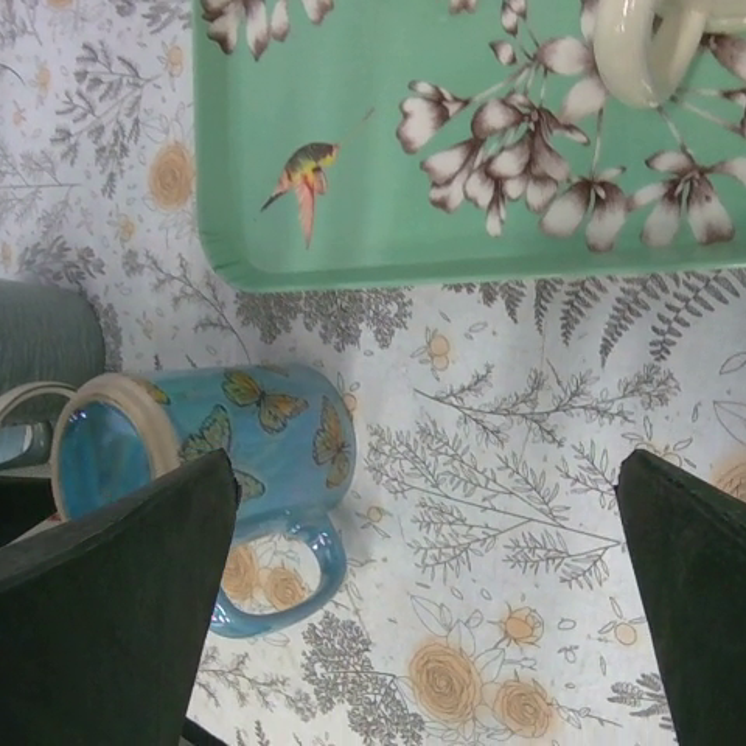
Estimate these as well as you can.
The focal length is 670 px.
[request] A robot computes the horizontal offset from the mug at (140, 423) to the handle at (27, 392) in image pixels, with x increasing rightward. Is that offset positive or negative?
a. positive
b. negative
[reply] b.
[request] To stretch a string straight from the camera to one object, which needs the shorter string, the handle at (27, 392) or the mug at (140, 423)?
a. the handle
b. the mug
[reply] b.
[request] Considering only the handle at (27, 392) and the mug at (140, 423), is the handle at (27, 392) in the background or the foreground?
a. the background
b. the foreground
[reply] a.
[request] If this image were rotated a full 360 degrees, on which side of the handle at (27, 392) would the mug at (140, 423) be, right or left?
a. right
b. left
[reply] a.
